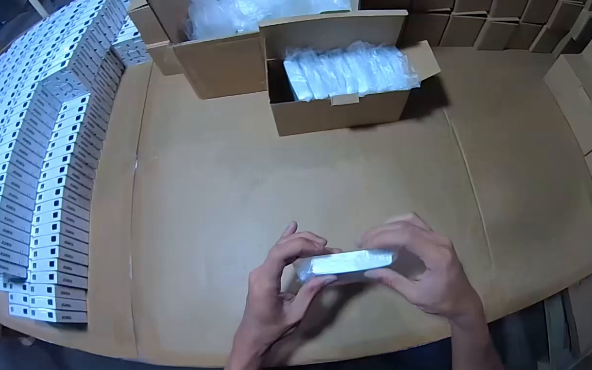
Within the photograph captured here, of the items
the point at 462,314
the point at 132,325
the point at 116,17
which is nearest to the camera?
the point at 462,314

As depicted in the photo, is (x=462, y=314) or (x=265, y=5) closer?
(x=462, y=314)

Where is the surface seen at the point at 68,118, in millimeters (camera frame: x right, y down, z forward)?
(-468, -131, 473)

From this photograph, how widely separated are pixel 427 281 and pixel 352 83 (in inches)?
11.52

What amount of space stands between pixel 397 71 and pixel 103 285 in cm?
61.7

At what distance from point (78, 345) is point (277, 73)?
2.016ft

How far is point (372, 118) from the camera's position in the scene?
1.587 ft

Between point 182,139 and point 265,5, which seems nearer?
point 265,5

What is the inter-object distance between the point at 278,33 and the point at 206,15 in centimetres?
12.4

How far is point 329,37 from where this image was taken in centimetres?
42.5

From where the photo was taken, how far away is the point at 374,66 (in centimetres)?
42.3

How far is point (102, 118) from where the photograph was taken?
1.762 ft

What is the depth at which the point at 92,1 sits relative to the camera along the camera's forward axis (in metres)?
0.47

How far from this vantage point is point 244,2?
16.78 inches

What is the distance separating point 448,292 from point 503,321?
3.677ft

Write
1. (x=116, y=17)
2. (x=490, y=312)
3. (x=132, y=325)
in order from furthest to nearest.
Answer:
(x=116, y=17)
(x=132, y=325)
(x=490, y=312)

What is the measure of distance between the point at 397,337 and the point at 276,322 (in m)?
0.20

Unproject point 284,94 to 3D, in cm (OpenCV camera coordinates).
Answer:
(-2.0, -14.6, 46.8)

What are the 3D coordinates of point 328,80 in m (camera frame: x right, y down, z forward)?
(0.048, -0.155, 0.423)

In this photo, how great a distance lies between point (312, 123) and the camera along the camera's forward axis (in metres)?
0.48

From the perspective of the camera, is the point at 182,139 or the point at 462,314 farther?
the point at 182,139

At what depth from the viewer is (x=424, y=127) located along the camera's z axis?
495 mm

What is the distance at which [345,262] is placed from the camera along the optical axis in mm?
304
